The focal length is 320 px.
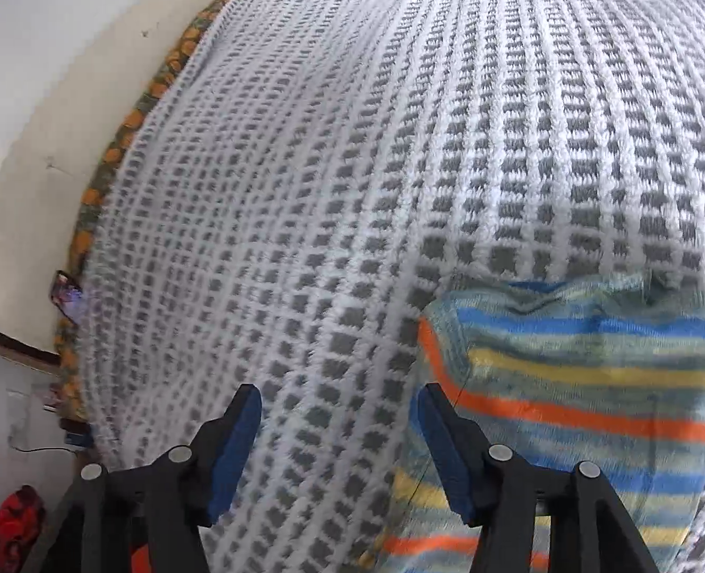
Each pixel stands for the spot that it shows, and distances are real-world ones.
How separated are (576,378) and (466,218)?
142mm

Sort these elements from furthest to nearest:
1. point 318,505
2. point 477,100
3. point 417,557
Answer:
point 477,100 > point 318,505 > point 417,557

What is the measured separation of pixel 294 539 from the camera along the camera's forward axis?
0.202 meters

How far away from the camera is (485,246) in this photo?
219 millimetres

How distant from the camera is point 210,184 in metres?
0.469

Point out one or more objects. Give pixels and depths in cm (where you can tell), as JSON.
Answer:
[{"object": "white wall", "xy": [44, 77]}, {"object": "blanket", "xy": [385, 155], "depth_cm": 31.4}]

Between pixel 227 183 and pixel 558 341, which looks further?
pixel 227 183

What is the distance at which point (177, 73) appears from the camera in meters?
0.608

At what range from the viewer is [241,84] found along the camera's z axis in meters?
0.528

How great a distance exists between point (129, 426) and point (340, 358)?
0.428m

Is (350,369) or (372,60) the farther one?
(372,60)

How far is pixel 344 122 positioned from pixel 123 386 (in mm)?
550

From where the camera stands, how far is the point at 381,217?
0.286 meters

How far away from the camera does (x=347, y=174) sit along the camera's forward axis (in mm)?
335

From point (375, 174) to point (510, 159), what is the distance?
13.4 centimetres

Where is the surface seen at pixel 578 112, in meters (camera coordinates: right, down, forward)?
(0.199, -0.155, 0.202)

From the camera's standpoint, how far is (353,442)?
218 millimetres

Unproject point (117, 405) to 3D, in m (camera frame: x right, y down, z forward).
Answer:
(-0.421, 0.208, 0.441)
